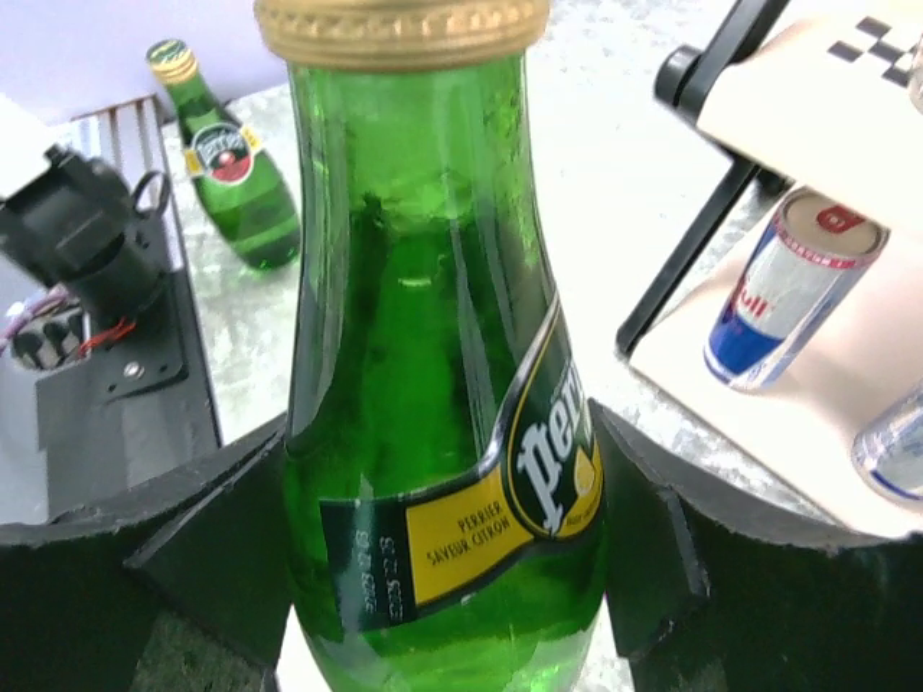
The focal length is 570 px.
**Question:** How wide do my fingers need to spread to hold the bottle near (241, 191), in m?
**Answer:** Around 0.056 meters.

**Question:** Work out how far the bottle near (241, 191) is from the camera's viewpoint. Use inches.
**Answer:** Around 16.6 inches.

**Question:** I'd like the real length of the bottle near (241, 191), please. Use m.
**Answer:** Around 0.185 meters.

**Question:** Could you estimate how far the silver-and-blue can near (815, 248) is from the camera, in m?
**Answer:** Around 0.273 meters.

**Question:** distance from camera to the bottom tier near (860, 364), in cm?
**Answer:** Around 38.3 centimeters.

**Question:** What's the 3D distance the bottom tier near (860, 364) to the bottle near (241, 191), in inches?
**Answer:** Around 18.0 inches.

